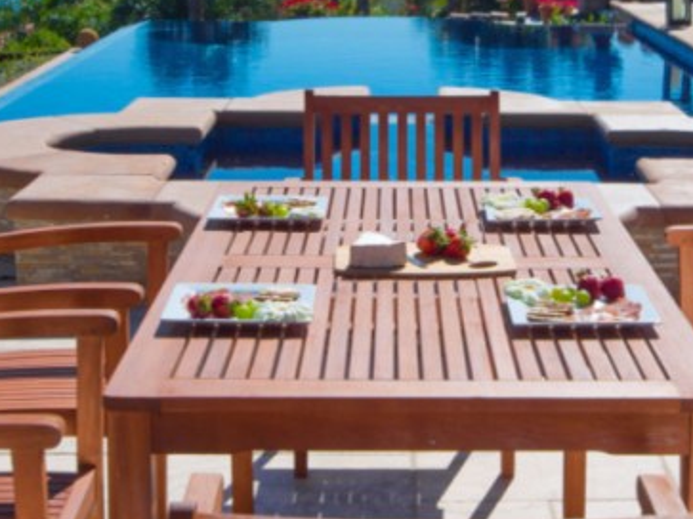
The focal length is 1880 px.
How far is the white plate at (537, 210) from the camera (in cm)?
420.3
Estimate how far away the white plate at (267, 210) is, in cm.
423.0
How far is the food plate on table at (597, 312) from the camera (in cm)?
335.4
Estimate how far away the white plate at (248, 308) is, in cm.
334.4
